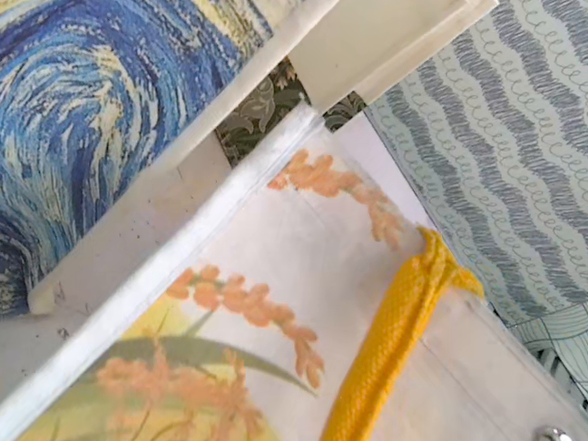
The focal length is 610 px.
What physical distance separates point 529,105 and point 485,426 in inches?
23.92

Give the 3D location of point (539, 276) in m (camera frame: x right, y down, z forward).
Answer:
(0.305, 0.062, 0.856)

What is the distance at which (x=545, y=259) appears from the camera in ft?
2.77

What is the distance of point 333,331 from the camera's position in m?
0.25

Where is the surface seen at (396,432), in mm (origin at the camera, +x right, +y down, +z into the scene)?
(36, 75, 251)

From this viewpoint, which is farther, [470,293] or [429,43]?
[429,43]

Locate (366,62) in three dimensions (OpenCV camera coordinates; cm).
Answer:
(5.5, -12.3, 50.7)

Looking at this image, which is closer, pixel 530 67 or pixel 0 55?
pixel 0 55

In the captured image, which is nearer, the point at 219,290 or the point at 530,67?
the point at 219,290

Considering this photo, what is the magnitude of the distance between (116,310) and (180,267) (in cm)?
2.9

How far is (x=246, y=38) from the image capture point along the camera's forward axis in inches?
9.24

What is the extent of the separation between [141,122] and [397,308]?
13.3 centimetres

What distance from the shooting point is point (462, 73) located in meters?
0.81

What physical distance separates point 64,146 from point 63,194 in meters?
0.03

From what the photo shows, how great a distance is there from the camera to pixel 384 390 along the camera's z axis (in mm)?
242

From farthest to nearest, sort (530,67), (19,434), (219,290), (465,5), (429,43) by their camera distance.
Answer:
(530,67), (429,43), (465,5), (219,290), (19,434)

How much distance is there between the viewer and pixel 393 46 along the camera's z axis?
1.608 feet

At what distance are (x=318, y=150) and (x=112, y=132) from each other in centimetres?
10.0

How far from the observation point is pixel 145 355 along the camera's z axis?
0.741 feet

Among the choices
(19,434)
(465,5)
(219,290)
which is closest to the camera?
(19,434)

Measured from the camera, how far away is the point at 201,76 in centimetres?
24.9

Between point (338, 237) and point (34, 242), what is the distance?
7.74 inches

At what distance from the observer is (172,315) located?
0.23 metres
